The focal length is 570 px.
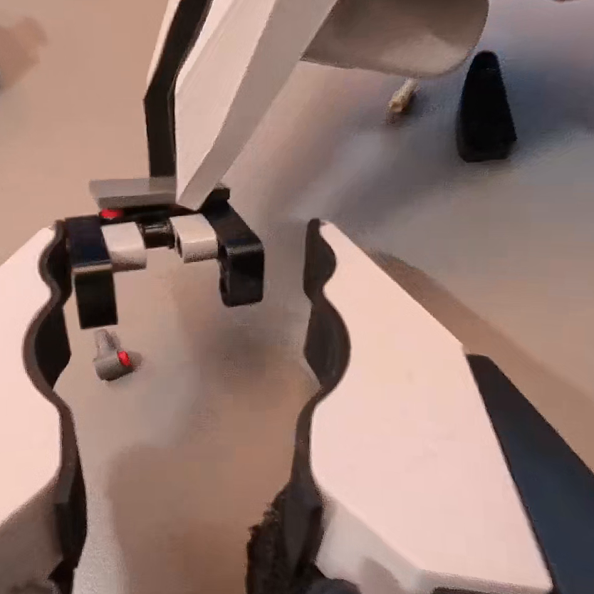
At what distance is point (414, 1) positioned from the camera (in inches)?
4.90

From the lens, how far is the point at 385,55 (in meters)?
0.13

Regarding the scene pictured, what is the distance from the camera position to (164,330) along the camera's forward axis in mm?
177

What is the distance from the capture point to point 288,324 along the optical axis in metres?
0.18

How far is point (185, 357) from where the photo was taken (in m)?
0.17

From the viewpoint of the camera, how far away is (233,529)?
15.3 cm

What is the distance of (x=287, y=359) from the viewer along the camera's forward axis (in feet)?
0.56

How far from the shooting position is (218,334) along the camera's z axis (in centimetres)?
17.6

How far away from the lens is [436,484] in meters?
0.08
